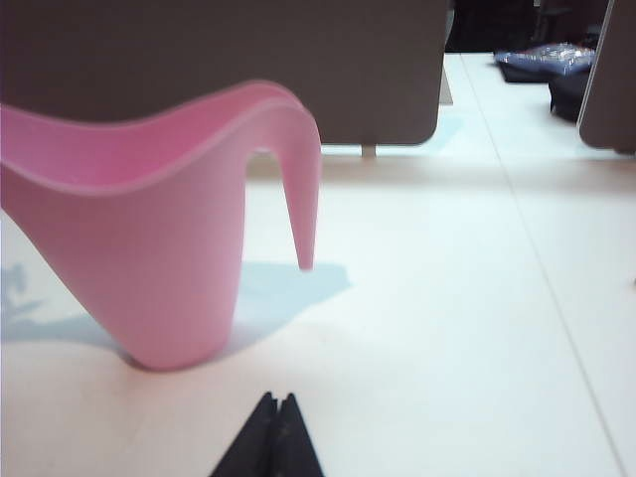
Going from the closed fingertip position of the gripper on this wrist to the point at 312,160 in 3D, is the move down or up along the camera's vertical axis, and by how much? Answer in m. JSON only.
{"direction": "up", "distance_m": 0.094}

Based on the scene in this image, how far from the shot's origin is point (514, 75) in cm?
105.5

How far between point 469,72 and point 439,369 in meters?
0.955

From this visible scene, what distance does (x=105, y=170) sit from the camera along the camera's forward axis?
0.350m

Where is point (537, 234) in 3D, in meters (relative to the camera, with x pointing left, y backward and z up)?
(-0.247, -0.525, 0.004)

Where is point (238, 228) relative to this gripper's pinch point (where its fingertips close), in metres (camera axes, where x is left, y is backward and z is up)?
(0.054, -0.237, 0.044)

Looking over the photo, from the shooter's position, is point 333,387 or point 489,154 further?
point 489,154

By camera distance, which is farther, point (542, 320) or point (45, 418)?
point (542, 320)

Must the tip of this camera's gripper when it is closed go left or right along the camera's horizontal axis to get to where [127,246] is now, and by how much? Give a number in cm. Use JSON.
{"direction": "left", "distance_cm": 11.4}

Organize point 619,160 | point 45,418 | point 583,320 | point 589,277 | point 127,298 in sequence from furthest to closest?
point 619,160 → point 589,277 → point 583,320 → point 45,418 → point 127,298

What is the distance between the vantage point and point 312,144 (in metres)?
0.326

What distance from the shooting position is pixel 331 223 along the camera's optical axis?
566 millimetres

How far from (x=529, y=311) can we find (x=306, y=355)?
8.24 inches

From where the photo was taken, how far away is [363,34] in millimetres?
620

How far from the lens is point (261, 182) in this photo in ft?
2.202

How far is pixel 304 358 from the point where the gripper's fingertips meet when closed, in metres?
0.295

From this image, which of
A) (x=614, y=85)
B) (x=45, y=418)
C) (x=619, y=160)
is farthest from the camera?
(x=619, y=160)

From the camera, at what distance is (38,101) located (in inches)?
29.43

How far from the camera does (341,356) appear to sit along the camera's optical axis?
1.258 ft

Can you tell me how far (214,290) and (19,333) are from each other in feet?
0.742

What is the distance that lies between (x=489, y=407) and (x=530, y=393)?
0.120 feet

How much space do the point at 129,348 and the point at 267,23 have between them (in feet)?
1.558

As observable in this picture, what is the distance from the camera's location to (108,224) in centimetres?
27.1

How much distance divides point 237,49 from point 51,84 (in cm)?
32.1

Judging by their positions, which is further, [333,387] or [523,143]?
[523,143]

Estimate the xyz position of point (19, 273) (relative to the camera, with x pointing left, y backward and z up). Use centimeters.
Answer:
(33.9, -50.6, -4.1)

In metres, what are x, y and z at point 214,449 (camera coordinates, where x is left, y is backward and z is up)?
(0.077, -0.317, -0.149)
